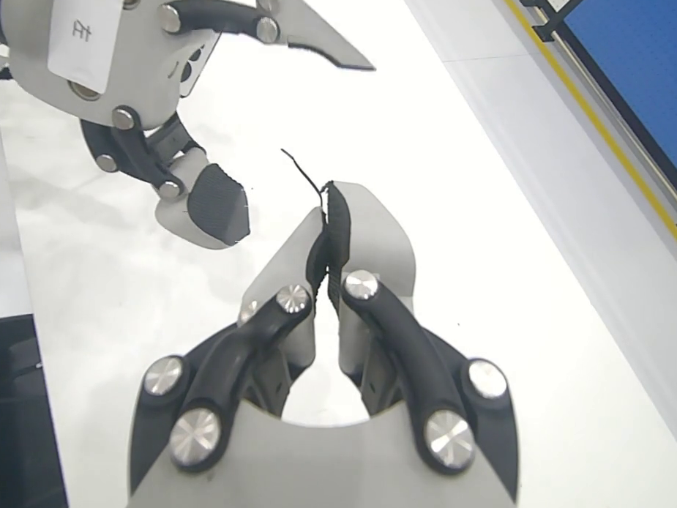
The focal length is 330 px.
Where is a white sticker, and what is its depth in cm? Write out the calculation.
Position in the image: (89, 4)
Edges: (50, 22), (118, 29)
Size in the image = sqrt((118 - 50)**2 + (29 - 22)**2) = 68 px
Actual size ~ 2.2 cm
Depth = focal length * actual size / size in the image = 330 * 2.2 / 68 = 10.7 cm
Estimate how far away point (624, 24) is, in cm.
173.0
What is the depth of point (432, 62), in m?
0.546
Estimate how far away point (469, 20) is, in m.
1.810
